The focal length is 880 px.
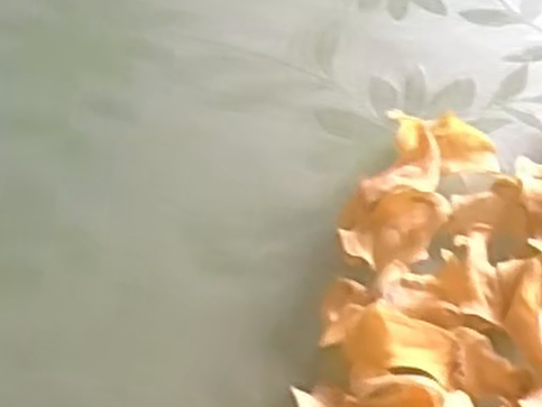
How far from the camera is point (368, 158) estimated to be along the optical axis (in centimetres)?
43.0

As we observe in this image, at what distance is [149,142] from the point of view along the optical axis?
17.39 inches

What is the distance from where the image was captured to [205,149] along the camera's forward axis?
1.431 ft

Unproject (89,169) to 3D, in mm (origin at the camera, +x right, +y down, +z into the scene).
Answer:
(-84, -17, 436)

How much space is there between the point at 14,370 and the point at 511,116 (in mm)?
252

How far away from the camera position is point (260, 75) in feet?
1.536

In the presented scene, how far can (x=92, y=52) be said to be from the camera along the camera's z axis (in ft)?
1.585

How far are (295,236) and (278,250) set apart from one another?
0.035 ft

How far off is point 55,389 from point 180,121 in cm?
14.1

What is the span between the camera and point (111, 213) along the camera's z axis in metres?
0.417

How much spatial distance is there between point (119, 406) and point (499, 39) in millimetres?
272

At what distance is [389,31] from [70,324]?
0.747 ft

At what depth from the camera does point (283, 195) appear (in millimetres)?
419

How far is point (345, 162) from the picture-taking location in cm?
43.0

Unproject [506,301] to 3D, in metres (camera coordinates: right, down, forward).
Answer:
(0.097, 0.041, 0.359)

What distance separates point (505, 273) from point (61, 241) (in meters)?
0.194

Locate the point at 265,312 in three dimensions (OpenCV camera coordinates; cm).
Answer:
(-0.1, 4.5, 38.5)

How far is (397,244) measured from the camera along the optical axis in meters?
0.378
